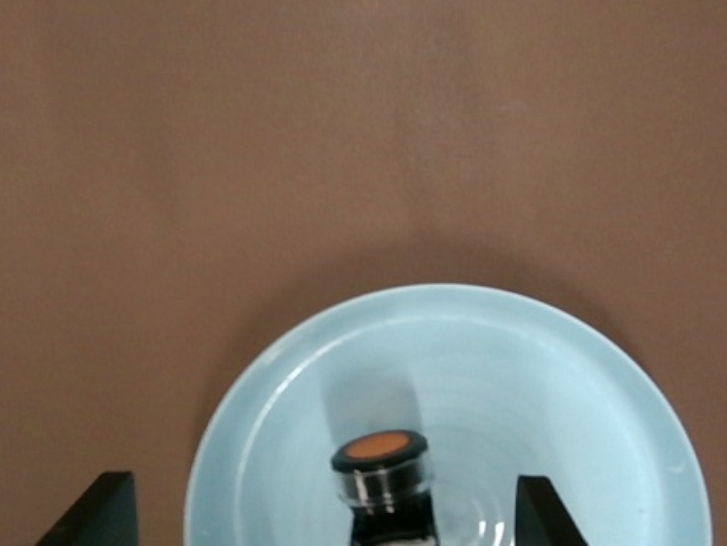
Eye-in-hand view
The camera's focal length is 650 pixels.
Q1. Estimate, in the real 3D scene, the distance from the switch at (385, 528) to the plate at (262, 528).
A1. Approx. 5.9 centimetres.

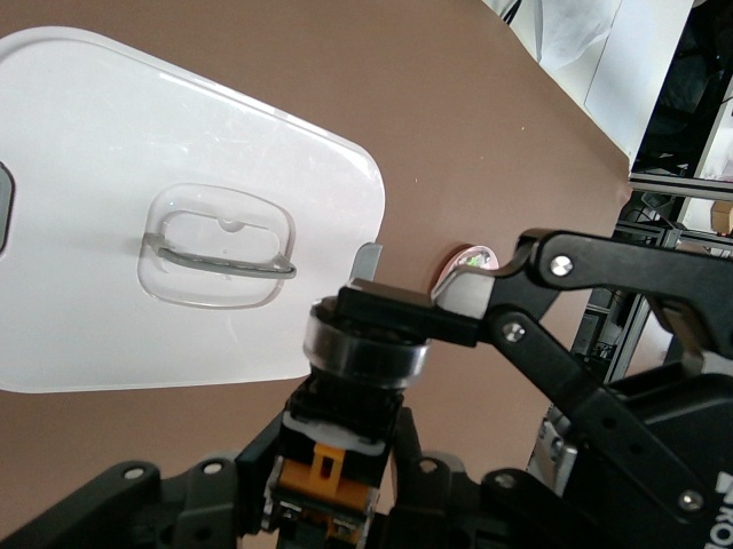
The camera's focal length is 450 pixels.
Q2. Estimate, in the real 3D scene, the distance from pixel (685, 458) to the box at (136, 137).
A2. Approx. 32.3 centimetres.

